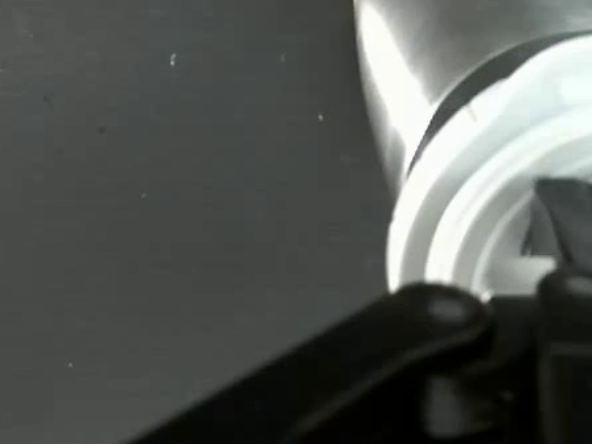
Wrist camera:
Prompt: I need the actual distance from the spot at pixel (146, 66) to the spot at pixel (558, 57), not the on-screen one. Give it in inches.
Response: About 10.7 inches, straight-line.

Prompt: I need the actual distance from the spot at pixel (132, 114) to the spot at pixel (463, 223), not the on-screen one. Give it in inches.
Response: About 10.5 inches, straight-line.

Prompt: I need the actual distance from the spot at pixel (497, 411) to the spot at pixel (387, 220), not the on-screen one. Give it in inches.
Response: About 12.2 inches, straight-line.

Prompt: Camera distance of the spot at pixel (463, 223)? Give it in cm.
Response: Looks like 17.2 centimetres.

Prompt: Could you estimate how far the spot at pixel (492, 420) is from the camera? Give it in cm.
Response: About 12.5 centimetres.

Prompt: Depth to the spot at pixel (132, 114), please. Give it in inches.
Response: Estimated at 16.4 inches.

